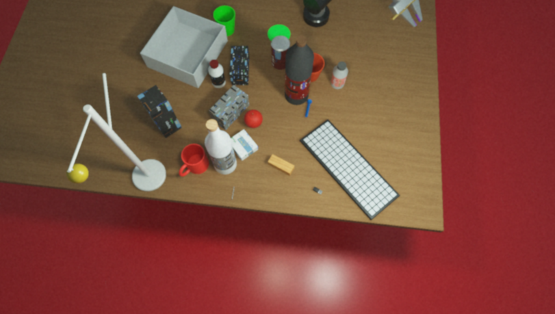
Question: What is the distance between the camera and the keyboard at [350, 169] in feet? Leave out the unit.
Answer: 4.3

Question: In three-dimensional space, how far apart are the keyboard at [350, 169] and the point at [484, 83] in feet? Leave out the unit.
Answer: 4.9

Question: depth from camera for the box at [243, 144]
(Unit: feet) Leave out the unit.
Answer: 4.4

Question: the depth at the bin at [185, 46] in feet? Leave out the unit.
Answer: 5.0

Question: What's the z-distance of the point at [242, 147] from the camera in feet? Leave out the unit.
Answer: 4.4

